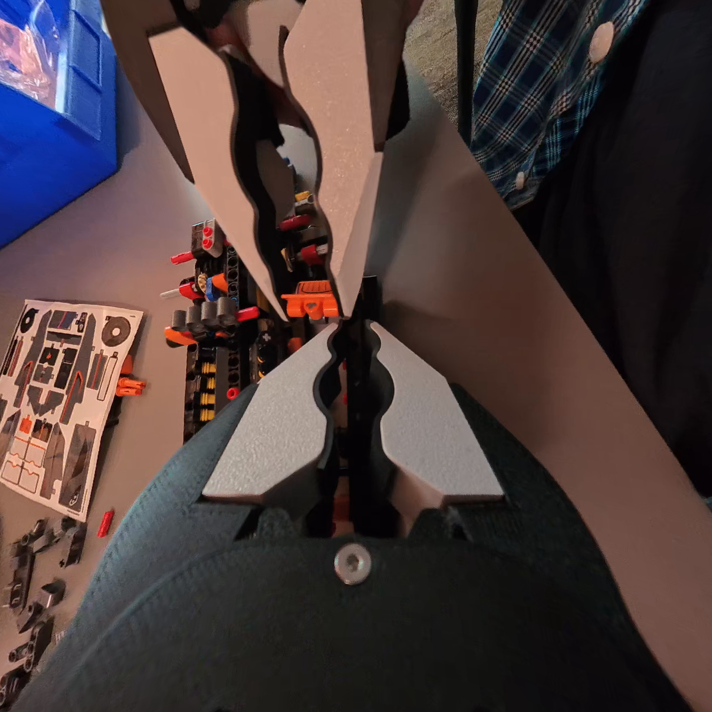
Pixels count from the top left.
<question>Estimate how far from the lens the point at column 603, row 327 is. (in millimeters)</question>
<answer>131 mm</answer>
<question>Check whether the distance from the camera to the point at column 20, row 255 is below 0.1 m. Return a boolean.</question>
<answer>False</answer>
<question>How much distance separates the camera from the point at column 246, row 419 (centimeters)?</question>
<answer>8.1 cm</answer>
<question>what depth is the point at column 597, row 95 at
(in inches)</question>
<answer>4.9 in</answer>
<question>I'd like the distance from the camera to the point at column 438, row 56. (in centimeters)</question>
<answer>112.3 cm</answer>
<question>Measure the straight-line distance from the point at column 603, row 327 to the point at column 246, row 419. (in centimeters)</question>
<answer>15.0 cm</answer>
